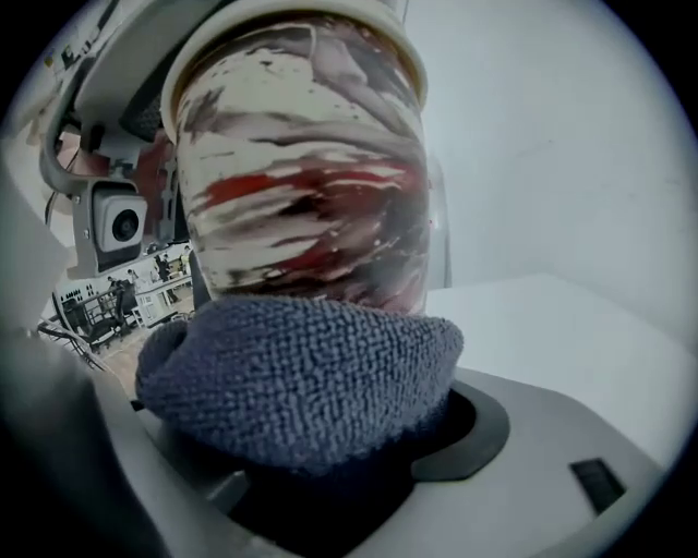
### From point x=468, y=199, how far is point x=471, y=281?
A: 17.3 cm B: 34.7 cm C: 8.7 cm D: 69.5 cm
B

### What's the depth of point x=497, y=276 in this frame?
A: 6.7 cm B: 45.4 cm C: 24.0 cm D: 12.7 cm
B

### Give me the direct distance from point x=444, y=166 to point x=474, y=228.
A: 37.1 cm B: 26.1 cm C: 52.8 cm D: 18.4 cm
A

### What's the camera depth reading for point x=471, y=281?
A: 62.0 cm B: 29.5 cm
A

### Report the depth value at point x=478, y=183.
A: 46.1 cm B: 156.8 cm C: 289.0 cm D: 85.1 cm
A

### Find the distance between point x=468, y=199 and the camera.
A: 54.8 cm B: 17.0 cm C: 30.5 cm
A

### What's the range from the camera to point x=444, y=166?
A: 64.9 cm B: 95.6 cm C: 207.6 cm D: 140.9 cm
A

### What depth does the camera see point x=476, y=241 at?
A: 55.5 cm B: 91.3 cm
A

